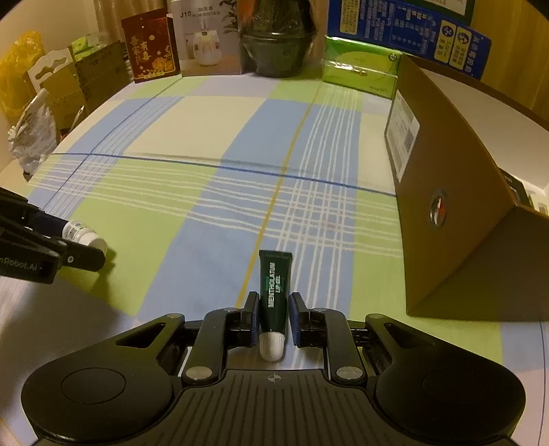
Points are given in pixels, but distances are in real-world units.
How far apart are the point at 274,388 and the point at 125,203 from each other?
0.796 ft

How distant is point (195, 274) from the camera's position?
0.183 metres

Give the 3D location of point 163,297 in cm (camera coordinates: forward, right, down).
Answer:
(17.0, -7.9, 4.4)

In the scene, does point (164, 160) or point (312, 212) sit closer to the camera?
point (312, 212)

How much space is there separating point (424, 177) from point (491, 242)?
9.0cm

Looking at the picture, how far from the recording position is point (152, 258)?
0.191 m

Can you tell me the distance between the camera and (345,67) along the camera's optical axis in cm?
35.7

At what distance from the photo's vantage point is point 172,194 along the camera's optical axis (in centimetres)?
23.5

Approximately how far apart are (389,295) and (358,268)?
32 millimetres

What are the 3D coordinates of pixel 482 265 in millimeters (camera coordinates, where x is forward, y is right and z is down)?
(98, 106, 14)

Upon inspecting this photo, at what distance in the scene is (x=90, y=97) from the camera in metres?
0.788

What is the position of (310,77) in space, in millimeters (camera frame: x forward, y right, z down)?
(416, 71, -304)

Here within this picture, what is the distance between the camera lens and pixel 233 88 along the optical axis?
1.259 ft

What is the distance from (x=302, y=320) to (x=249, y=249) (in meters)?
0.105

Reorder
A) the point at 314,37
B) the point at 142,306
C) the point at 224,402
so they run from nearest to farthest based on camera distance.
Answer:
the point at 224,402
the point at 142,306
the point at 314,37

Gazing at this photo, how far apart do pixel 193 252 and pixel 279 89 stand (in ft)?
1.066

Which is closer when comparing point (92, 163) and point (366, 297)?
point (366, 297)

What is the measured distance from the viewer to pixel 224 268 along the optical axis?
0.187m

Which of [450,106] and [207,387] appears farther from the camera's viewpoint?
[450,106]

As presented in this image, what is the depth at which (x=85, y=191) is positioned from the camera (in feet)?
0.802

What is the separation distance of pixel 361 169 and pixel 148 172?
23.3cm

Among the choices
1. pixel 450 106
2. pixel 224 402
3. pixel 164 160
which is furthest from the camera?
pixel 164 160

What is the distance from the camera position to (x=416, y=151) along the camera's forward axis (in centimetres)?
17.9
